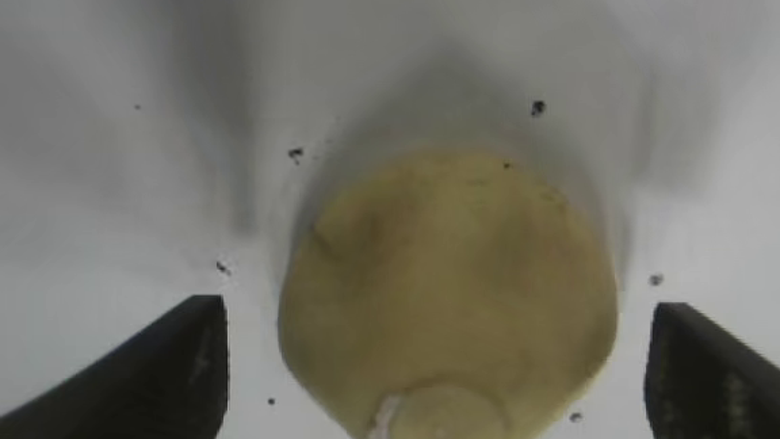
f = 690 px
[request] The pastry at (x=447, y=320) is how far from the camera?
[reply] It's about 10.6 cm away.
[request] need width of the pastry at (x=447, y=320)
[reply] 5.5 cm, roughly.
